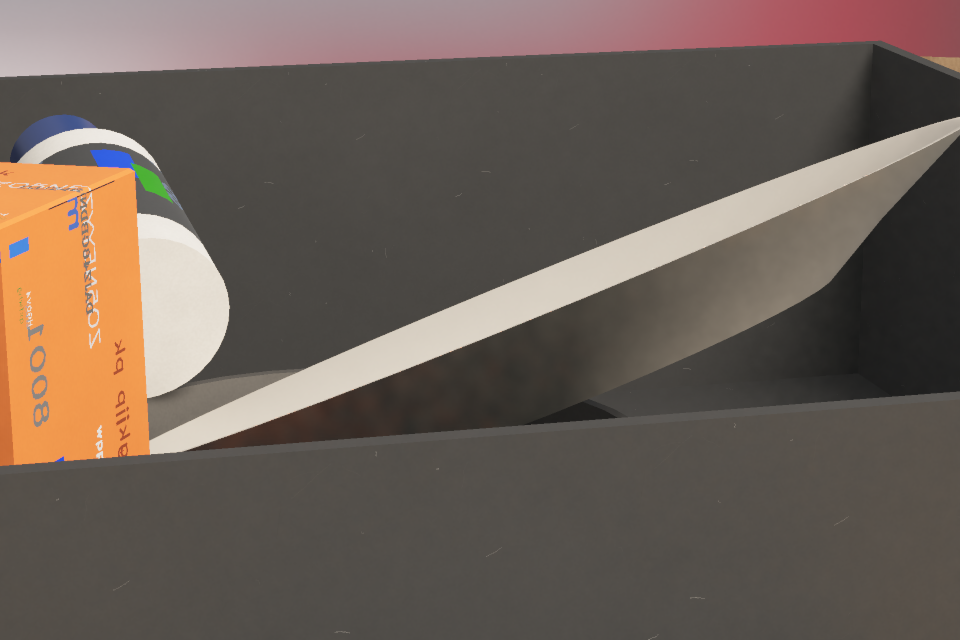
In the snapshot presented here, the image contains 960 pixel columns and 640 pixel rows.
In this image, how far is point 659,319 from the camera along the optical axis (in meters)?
0.65

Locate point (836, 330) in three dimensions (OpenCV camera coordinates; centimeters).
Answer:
(12.4, 0.4, 102.9)

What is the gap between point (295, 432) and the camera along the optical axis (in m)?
0.66

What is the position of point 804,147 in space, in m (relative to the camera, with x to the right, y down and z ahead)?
(0.111, -0.059, 1.008)

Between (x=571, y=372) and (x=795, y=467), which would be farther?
(x=571, y=372)

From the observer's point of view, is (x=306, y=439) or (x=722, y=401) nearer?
(x=306, y=439)

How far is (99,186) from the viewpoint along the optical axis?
0.62 metres

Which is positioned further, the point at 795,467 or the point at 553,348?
the point at 553,348

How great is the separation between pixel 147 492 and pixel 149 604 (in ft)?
0.07

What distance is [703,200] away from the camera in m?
1.00

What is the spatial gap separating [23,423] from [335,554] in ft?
0.24

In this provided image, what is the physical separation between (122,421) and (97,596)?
8.5 centimetres

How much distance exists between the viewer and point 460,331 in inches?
33.12

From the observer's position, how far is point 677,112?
0.99 m

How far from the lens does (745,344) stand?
102.1 cm

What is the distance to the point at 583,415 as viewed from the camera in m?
0.81

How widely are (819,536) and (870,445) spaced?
0.02 meters
